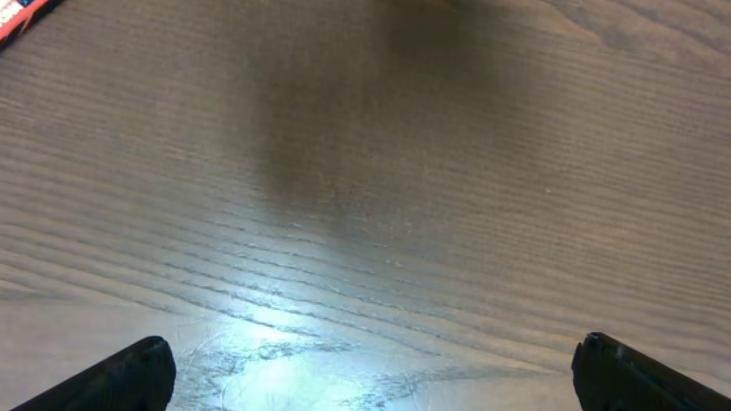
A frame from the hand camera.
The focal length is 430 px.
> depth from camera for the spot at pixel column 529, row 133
~9.0 inches
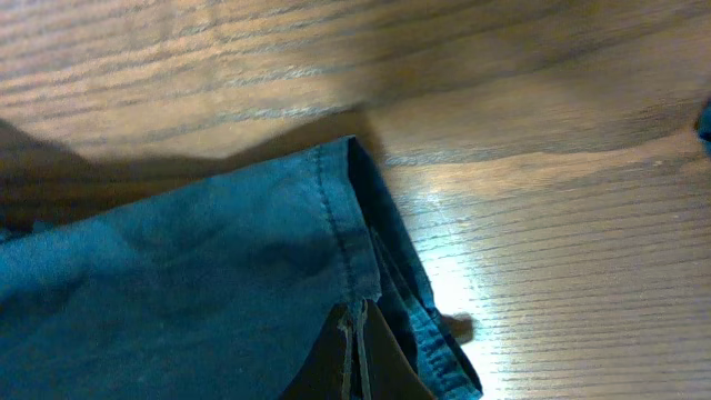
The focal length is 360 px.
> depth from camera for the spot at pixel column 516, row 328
~6.6 inches
